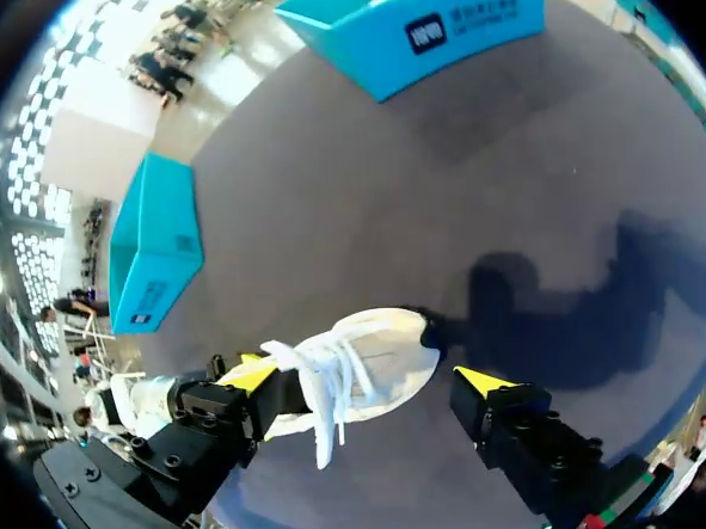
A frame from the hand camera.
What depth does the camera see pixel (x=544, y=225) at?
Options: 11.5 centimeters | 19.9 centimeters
19.9 centimeters
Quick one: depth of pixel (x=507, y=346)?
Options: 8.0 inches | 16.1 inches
8.0 inches
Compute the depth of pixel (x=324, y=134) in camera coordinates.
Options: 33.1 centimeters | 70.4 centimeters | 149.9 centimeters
33.1 centimeters
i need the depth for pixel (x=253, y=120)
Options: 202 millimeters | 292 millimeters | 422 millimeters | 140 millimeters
422 millimeters
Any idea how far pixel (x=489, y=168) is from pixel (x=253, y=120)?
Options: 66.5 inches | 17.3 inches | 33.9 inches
17.3 inches
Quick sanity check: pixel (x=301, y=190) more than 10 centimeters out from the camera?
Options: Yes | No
Yes
